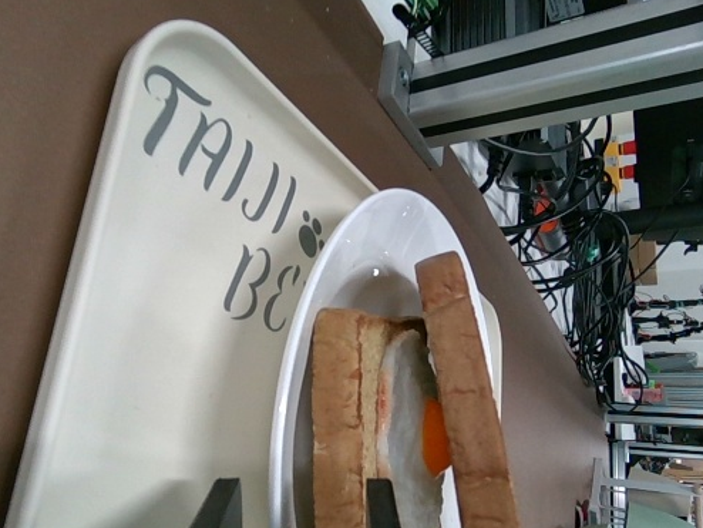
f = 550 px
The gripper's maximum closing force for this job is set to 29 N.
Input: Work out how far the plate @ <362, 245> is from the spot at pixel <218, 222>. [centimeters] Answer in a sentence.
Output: The plate @ <362, 245> and the spot at pixel <218, 222> sit about 5.7 cm from each other.
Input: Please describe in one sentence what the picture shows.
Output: A white oval dish holding pieces of bread and a fried egg rests partly over a cream-coloured tray on a brown table, with metal framing and tangled black cables in the background.
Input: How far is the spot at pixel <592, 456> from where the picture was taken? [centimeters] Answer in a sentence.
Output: The camera's distance to the spot at pixel <592, 456> comes out to 103.0 cm.
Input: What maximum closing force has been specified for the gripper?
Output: 29 N
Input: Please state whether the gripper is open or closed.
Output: The gripper is open.
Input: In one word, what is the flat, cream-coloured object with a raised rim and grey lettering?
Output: Tray
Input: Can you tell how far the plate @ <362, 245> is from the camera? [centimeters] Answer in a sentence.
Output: The plate @ <362, 245> sits 21.3 cm from the camera.
